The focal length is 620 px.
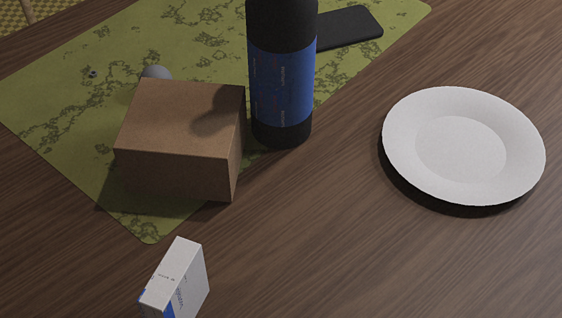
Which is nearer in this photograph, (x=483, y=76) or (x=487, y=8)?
(x=483, y=76)

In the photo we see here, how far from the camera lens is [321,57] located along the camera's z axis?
0.868 meters

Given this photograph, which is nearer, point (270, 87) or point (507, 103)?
point (270, 87)

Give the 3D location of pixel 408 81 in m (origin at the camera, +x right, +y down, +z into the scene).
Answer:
(0.173, -0.105, 0.838)

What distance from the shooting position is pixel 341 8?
92.8 centimetres

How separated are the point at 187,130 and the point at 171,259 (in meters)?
0.168

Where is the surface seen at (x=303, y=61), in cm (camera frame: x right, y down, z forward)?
(2.4, -10.4, 66.0)

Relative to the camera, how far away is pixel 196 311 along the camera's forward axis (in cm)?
61.1

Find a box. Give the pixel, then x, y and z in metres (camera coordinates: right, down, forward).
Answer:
(176, 283), at (-0.091, 0.108, 0.540)

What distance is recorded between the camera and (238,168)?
0.732 meters

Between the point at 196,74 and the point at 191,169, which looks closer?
the point at 191,169

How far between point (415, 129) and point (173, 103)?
0.298 metres

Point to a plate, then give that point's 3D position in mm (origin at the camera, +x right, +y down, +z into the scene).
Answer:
[464, 146], at (224, -16, 756)

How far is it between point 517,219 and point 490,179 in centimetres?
5.8

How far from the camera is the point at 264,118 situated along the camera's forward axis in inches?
28.47

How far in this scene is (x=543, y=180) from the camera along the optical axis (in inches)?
28.60

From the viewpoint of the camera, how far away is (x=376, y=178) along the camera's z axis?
72.8cm

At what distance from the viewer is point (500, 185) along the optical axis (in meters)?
0.709

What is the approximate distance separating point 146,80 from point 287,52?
18.4cm
